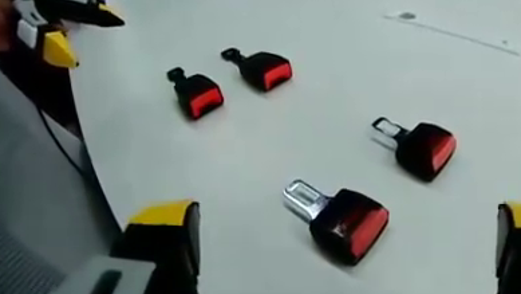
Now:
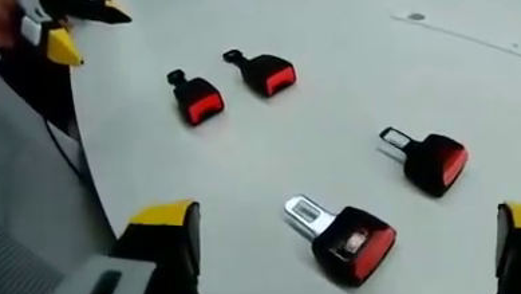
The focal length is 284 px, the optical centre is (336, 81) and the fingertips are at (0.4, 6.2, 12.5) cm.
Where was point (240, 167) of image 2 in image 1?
[239, 157]
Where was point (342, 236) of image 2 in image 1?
[338, 217]
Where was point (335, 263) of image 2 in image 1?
[332, 242]
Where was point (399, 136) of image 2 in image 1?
[391, 125]
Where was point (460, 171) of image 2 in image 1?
[448, 157]
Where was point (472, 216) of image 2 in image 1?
[461, 199]
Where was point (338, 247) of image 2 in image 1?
[335, 226]
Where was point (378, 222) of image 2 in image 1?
[372, 202]
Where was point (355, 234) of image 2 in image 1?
[350, 214]
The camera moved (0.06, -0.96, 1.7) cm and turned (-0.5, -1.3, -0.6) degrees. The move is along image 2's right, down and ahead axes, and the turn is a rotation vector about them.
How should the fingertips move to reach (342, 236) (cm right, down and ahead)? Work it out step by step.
Match in image 1: (338, 217)
Lens distortion: too large to triangulate
Depth by eye ~ 17.6 cm
Right of the camera ~ 0.4 cm
Down from the camera ~ 10.8 cm
Offset = (right, down, depth) - fingertips = (0.4, 10.8, 17.6) - (0.4, 6.2, 12.5) = (0.0, 4.6, 5.1) cm
Is that point where the fingertips would close? no
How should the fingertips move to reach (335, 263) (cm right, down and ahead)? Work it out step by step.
Match in image 1: (332, 242)
Lens distortion: too large to triangulate
Depth by eye ~ 16.4 cm
Right of the camera ~ -0.1 cm
Down from the camera ~ 12.3 cm
Offset = (right, down, depth) - fingertips = (-0.1, 12.3, 16.4) - (0.4, 6.2, 12.5) = (-0.5, 6.1, 3.9) cm
Is that point where the fingertips would close? no
